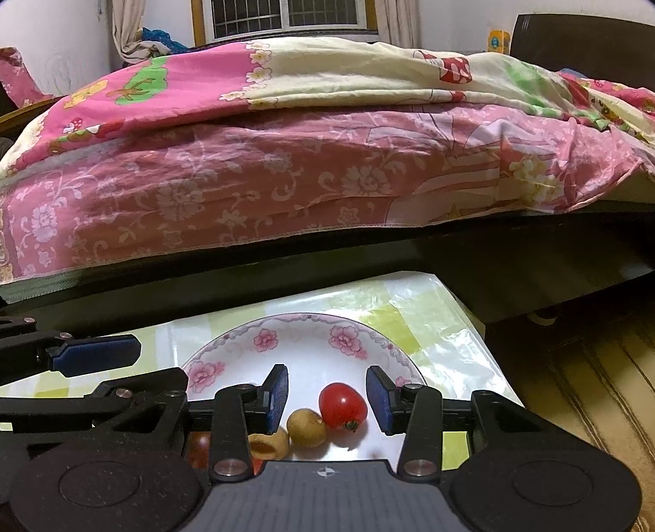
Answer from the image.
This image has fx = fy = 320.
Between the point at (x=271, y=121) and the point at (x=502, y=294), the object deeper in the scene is the point at (x=502, y=294).
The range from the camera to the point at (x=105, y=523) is 2.9cm.
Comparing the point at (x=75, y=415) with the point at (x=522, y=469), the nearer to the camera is the point at (x=522, y=469).
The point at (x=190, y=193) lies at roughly 25.4cm from the camera.
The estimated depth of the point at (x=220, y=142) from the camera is 25.5cm.
